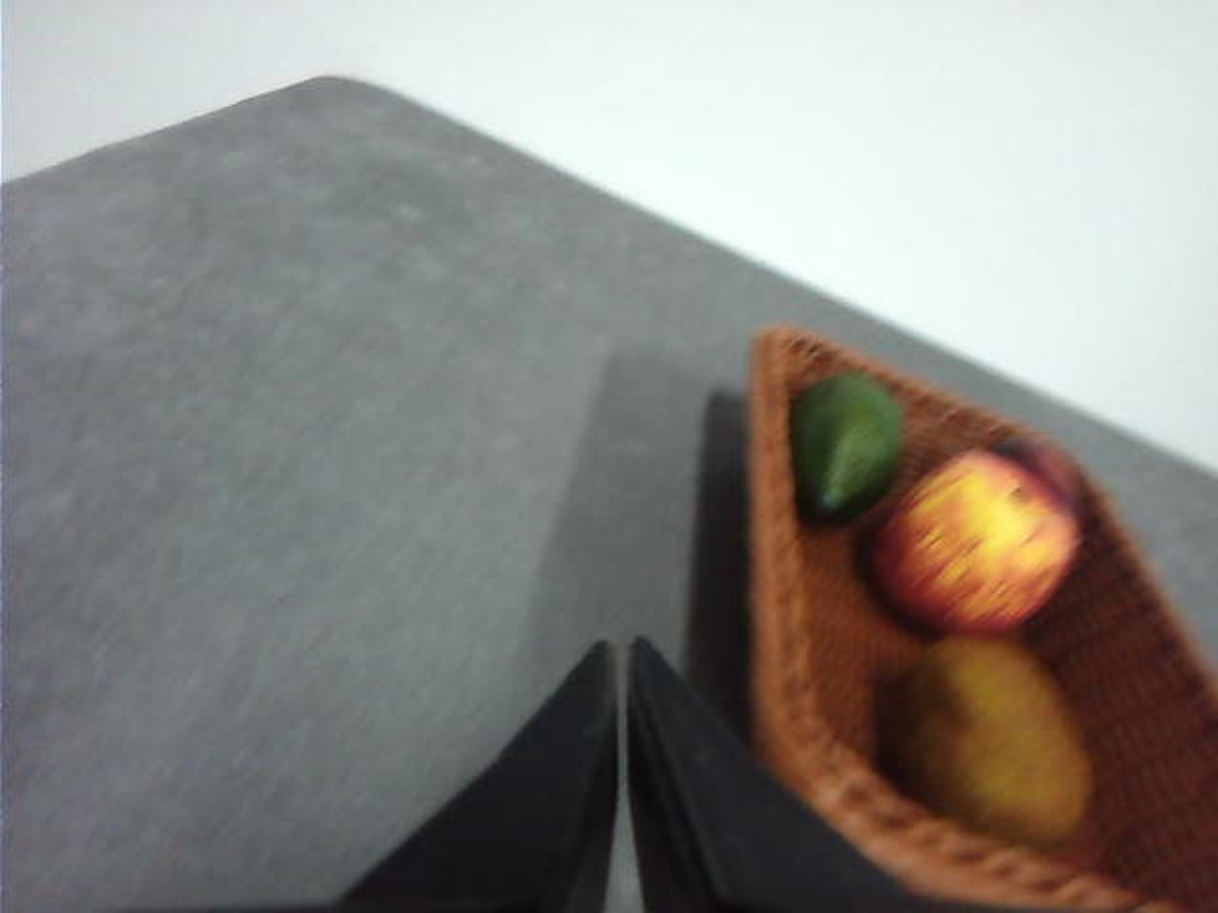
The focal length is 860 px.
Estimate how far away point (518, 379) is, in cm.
41.8
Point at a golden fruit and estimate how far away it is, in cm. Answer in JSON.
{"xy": [990, 742], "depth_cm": 26.3}
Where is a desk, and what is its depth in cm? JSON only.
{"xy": [286, 476], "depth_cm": 30.2}
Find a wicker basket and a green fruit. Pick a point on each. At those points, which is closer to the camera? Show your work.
Wicker basket: pixel (785, 571), depth: about 27.2 cm
Green fruit: pixel (847, 442), depth: about 37.7 cm
Comparison: 27.2 < 37.7
Answer: wicker basket
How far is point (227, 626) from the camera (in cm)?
24.6
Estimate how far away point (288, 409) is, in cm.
33.1
